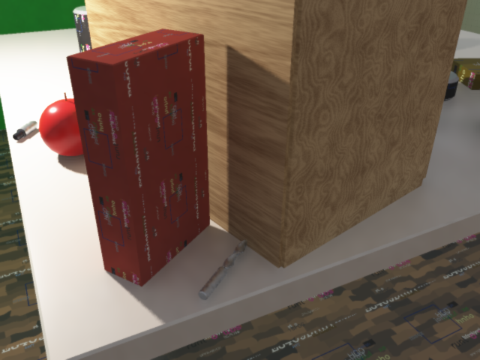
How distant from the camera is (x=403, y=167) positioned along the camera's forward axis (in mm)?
457

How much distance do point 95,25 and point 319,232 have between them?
32.8 centimetres

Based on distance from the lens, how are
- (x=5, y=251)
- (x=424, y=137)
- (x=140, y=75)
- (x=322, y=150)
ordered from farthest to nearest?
(x=5, y=251) > (x=424, y=137) > (x=322, y=150) > (x=140, y=75)

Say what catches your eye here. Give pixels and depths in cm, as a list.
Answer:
- box (144, 146): 32.1 cm

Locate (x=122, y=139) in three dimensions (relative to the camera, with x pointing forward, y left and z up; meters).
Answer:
(0.299, 0.076, 0.027)

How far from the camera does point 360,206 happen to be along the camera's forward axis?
16.92 inches

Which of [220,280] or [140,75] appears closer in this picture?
[140,75]

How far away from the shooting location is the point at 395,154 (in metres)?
0.44

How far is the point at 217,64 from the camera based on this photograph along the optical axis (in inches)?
14.08

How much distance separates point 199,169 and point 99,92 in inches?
4.91

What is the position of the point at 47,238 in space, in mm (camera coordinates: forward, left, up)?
(416, 174, -53)

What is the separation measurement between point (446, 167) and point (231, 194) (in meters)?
0.29

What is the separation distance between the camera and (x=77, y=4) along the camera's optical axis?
2870 mm

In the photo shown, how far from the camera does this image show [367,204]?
43.7 cm

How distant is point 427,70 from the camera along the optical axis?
0.41 m

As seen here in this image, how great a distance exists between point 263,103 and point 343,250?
0.514 feet

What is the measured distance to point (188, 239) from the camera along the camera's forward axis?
16.05 inches

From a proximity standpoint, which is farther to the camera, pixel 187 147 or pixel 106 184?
pixel 187 147
